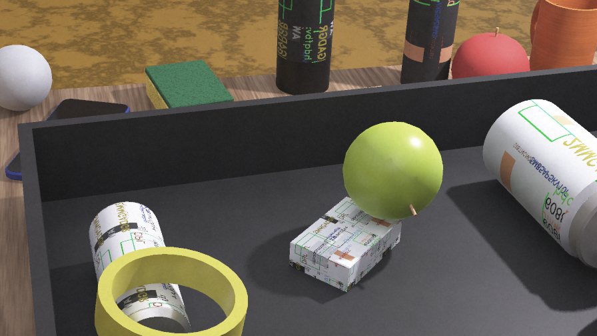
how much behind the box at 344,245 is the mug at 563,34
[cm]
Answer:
26.7 cm
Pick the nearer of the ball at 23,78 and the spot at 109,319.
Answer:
The spot at 109,319
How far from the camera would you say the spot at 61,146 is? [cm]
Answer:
71.4 cm
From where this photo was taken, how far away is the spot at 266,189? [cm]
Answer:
76.8 cm
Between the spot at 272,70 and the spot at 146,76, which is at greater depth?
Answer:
The spot at 272,70
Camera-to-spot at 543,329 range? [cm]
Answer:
62.3 cm
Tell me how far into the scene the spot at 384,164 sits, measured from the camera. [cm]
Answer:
64.4 cm
